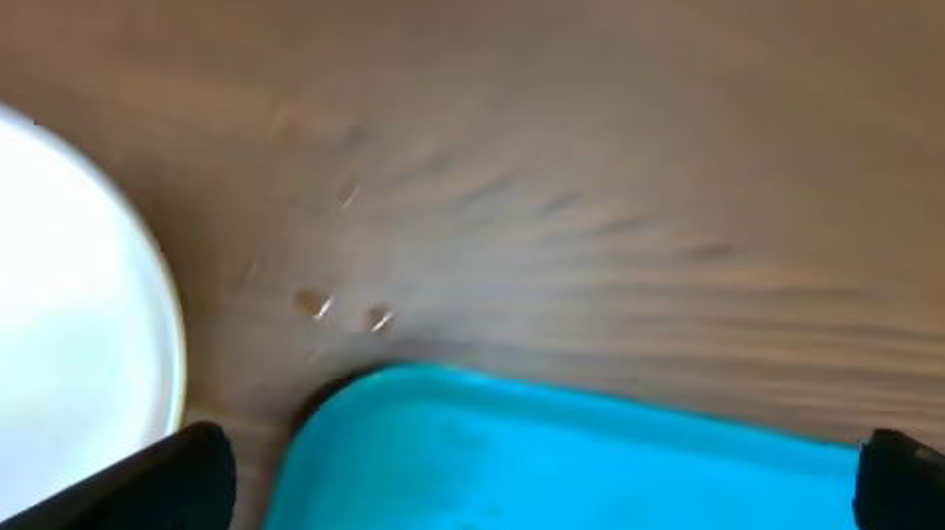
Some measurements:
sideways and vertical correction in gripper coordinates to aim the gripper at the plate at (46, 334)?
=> 0.173 meters to the left, 0.058 meters down
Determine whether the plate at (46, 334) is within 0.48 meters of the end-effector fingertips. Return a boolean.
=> True
